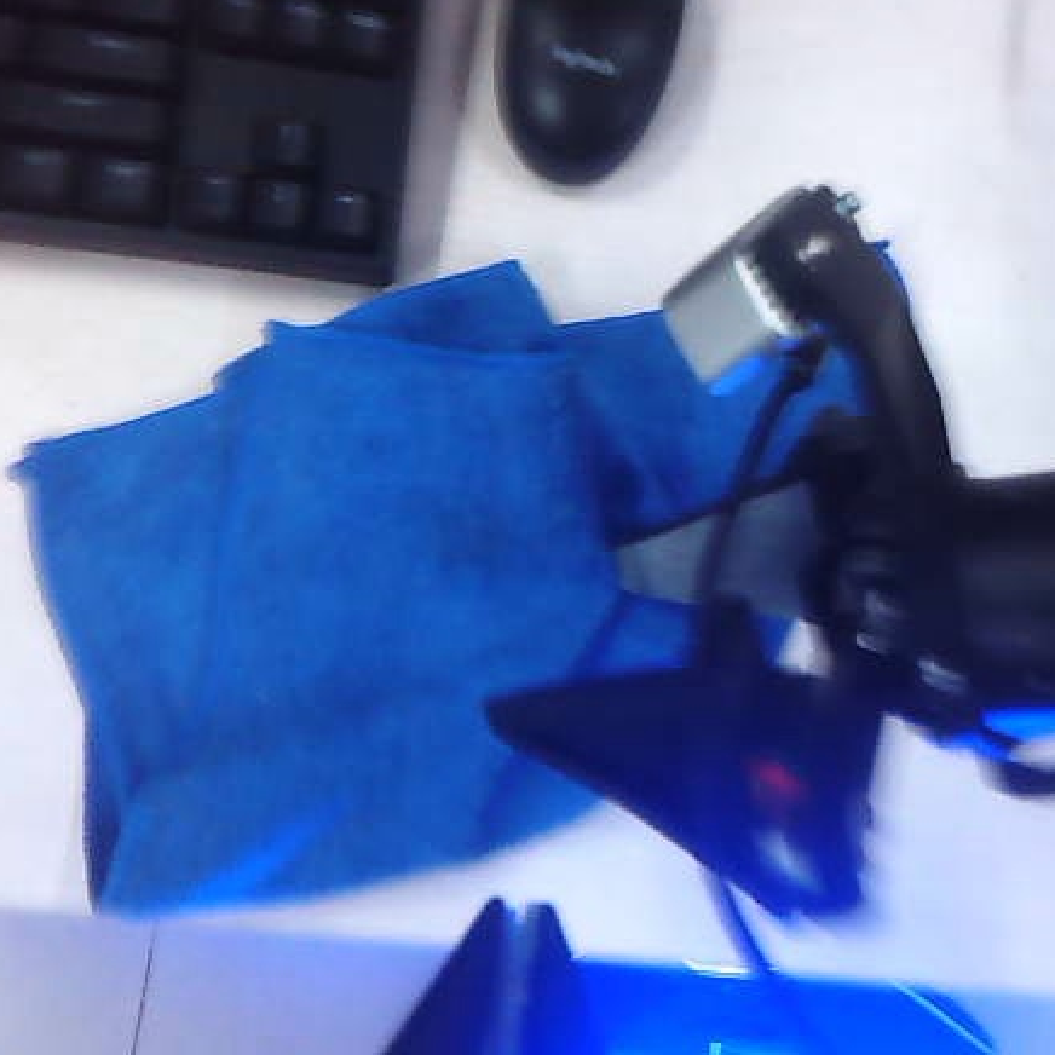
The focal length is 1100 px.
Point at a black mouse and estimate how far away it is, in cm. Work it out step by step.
Position in the image: (594, 27)
Opposite edges: (499, 27), (677, 52)
Size in the image = √((677 − 499)² + (52 − 27)²) = 180 px
True size ≈ 6.0 cm
Distance = focal length × true size / size in the image = 1100 × 6.0 / 180 = 36.7 cm
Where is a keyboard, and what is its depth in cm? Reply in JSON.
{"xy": [124, 64], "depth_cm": 33.4}
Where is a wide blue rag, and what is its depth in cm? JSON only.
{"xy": [318, 596], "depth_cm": 32.5}
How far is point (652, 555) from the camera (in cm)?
32.4
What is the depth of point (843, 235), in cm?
22.1
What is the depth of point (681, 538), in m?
0.318
